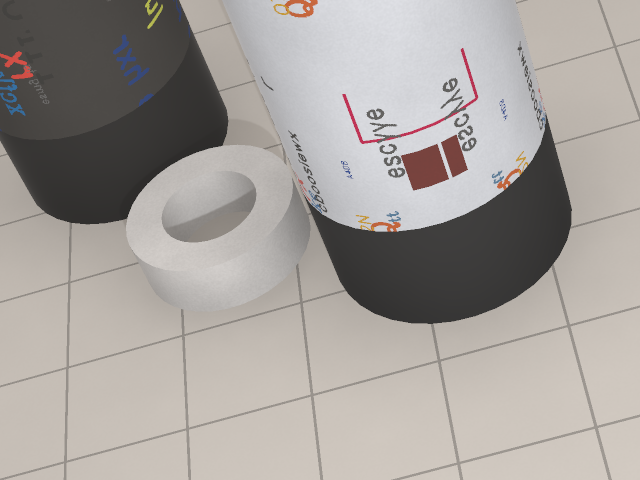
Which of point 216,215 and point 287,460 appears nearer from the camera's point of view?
point 287,460

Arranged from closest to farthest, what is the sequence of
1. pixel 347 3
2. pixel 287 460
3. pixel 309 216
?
pixel 347 3 < pixel 287 460 < pixel 309 216

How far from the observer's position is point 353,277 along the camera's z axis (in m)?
0.53

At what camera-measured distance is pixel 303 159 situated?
0.50m

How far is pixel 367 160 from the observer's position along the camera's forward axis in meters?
0.48

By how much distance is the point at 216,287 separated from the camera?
0.55 m

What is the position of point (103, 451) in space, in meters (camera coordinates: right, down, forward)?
(-0.065, 0.063, 0.528)

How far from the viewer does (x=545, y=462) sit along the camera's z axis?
0.48 m

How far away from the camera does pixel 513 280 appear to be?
51.9cm

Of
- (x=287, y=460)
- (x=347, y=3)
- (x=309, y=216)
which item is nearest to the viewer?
(x=347, y=3)

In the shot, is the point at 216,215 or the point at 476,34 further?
the point at 216,215

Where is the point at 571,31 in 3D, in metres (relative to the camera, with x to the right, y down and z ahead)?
(0.086, -0.071, 0.601)

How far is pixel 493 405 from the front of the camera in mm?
497

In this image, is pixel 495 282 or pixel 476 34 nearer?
pixel 476 34

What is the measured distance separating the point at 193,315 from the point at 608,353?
13.6 centimetres

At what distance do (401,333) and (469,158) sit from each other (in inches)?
2.67

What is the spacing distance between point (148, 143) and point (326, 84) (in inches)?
5.33

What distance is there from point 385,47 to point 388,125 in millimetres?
26

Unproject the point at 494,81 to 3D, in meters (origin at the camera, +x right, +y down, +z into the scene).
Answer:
(0.047, -0.043, 0.477)

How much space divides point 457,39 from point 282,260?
0.395ft

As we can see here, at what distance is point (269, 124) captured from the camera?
61.4cm

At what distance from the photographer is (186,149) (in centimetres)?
59.6

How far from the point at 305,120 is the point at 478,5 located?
5.6 centimetres
